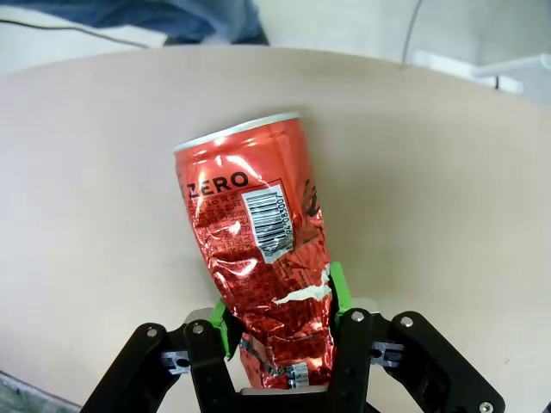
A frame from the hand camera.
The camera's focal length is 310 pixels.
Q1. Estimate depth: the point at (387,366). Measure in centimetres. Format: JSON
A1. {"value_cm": 10.1}

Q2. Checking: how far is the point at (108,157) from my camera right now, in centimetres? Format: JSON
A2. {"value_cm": 14.7}

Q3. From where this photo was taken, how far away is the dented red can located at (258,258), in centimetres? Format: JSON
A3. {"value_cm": 10.9}

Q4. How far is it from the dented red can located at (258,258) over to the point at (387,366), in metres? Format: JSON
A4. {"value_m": 0.063}

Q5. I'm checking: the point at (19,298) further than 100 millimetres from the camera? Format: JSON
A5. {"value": true}

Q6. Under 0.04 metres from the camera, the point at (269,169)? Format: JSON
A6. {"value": false}

